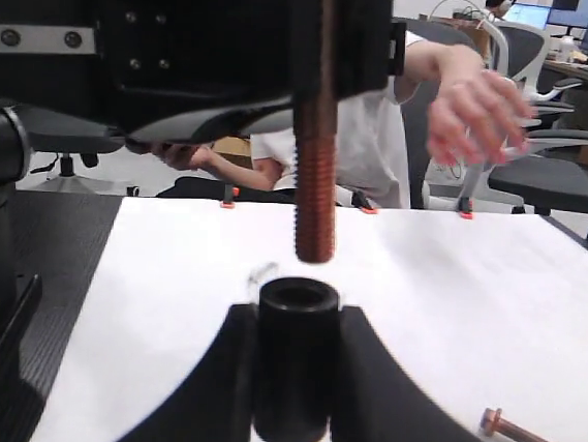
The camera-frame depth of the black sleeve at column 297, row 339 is 4.1 in.
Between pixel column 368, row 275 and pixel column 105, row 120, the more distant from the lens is pixel column 368, row 275.
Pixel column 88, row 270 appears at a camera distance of 18.4 in.
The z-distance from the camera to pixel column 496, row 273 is 22.0 in.
